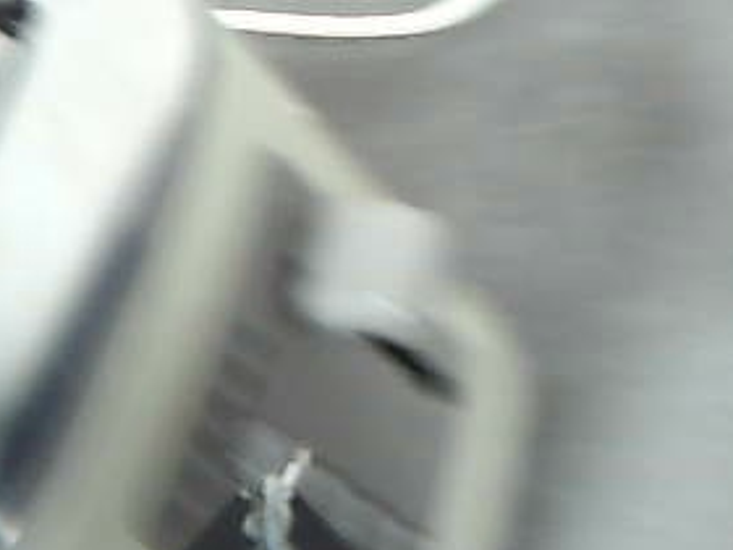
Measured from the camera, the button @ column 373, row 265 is 239 mm away.
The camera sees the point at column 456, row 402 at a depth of 290 mm.
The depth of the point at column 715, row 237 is 352 mm.
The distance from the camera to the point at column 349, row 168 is 256 mm.
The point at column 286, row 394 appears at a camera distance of 234 mm.
